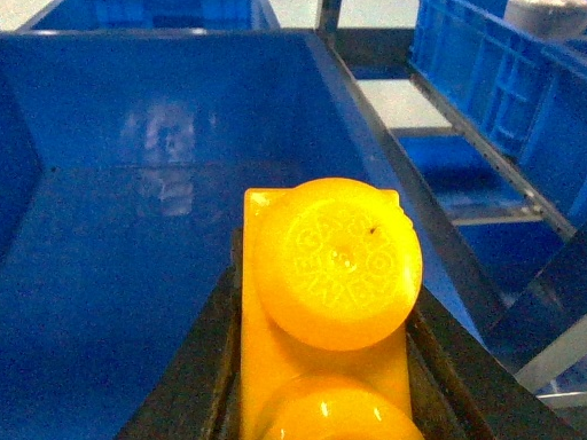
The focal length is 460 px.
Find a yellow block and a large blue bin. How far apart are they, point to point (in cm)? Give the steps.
Yellow block: pixel (333, 266), depth ~ 6.9 cm
Large blue bin: pixel (114, 2), depth ~ 89.4 cm
Offset across the image ~ 48.2 cm
Depth offset = 89.4 - 6.9 = 82.5 cm
Straight-line distance = sqrt(offset across the image**2 + depth offset**2) = sqrt(48.2**2 + 82.5**2) = 95.5 cm
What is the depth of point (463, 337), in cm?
7.0
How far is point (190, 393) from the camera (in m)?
0.064
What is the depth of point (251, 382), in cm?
7.3
